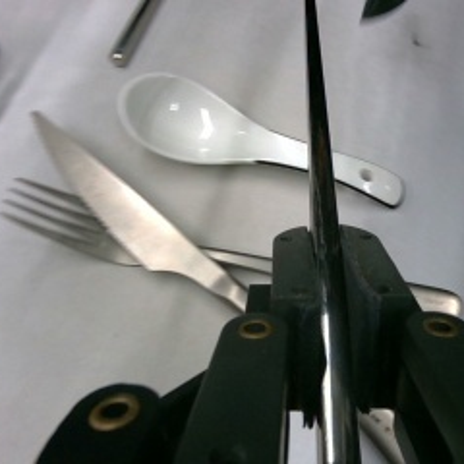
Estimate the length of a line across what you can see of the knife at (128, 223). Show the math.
True span ≈ 1.9 cm
Endpoints: (116, 237), (146, 203)
Apparent span = √((146 − 116)² + (237 − 203)²) = 45 px
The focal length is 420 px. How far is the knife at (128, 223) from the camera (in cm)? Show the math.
Depth = focal length × true span / apparent span = 420 × 1.9 / 45 = 17.7 cm
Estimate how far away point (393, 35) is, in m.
0.235
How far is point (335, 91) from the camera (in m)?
0.220
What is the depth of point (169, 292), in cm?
17.9
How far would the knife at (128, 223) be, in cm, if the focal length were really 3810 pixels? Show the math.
Depth = focal length × true span / apparent span = 3810 × 1.9 / 45 = 160.9 cm
